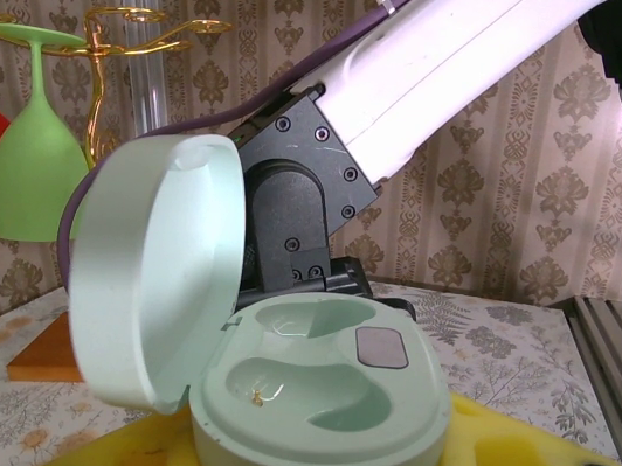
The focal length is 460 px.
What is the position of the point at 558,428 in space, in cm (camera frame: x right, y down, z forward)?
(22.8, 18.0, 40.6)

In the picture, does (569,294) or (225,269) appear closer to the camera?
(225,269)

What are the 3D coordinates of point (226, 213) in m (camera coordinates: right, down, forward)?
(-0.018, -0.004, 0.100)

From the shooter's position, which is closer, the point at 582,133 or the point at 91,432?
the point at 91,432

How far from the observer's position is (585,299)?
2.183 feet

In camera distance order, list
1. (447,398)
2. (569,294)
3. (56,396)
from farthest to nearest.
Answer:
1. (569,294)
2. (56,396)
3. (447,398)

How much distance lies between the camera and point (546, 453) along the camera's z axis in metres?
0.063

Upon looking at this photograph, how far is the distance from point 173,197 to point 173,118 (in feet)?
2.633

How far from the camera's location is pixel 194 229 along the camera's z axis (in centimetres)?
9.1

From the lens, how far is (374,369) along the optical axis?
0.233ft

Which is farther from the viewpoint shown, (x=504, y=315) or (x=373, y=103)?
(x=504, y=315)

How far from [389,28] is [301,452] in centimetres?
18.9

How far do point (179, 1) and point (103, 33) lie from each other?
0.133 m

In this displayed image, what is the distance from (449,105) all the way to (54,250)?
65.2cm

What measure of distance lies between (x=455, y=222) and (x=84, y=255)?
702mm

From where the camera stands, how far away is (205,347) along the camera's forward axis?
0.083 meters

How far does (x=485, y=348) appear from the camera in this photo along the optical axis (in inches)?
21.03

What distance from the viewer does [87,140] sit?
0.421m

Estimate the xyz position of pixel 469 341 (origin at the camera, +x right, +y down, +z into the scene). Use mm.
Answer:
(195, 134, 551)

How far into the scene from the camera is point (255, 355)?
0.246 ft

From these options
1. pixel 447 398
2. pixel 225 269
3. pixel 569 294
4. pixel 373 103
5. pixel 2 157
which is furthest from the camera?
pixel 569 294

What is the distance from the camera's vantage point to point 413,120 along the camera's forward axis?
20.9cm

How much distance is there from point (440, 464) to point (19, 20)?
0.725 m
